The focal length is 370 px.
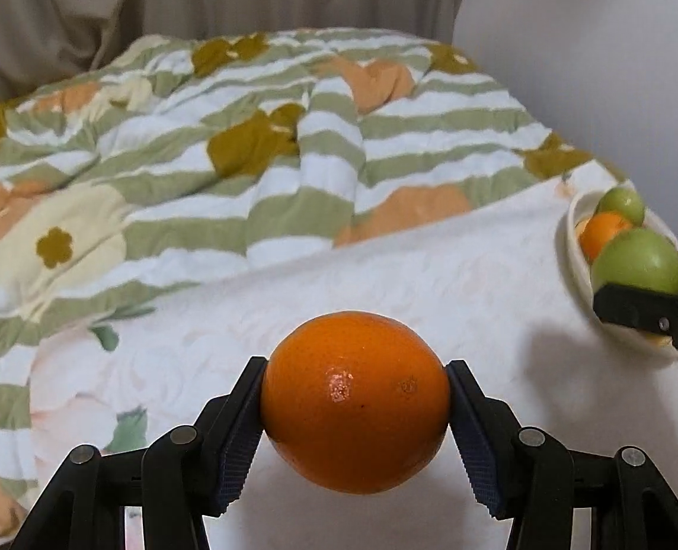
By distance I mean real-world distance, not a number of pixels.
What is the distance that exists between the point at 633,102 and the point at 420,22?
0.90 metres

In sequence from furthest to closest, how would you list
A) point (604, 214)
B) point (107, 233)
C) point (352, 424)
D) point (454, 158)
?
point (454, 158) > point (107, 233) > point (604, 214) > point (352, 424)

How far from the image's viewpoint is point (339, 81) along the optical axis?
67.6cm

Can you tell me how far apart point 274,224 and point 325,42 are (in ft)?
2.52

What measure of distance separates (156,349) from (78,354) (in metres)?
0.07

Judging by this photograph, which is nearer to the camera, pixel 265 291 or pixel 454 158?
pixel 265 291

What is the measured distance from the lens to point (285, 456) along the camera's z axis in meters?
0.09

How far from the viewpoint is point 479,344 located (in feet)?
0.81

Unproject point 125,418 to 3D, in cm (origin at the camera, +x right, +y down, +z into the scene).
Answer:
(-14.2, 9.4, 19.6)

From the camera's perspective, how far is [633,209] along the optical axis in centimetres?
27.3

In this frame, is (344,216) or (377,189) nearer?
(344,216)

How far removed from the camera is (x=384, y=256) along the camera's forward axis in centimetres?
28.7

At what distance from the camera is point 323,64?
2.491ft

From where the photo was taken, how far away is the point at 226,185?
564 mm

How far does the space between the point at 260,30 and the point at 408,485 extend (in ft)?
4.33

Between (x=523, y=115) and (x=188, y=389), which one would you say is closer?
(x=188, y=389)

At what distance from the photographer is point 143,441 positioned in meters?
0.19

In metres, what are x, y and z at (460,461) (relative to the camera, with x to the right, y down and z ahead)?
(0.075, 0.119, 0.200)

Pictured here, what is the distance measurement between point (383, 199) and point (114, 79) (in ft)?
2.52

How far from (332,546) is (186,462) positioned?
0.16m

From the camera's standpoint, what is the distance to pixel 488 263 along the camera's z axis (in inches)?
11.31

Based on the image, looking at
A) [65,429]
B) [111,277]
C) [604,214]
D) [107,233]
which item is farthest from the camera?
[107,233]

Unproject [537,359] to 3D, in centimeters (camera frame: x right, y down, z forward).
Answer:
(14.9, 6.4, 24.1)
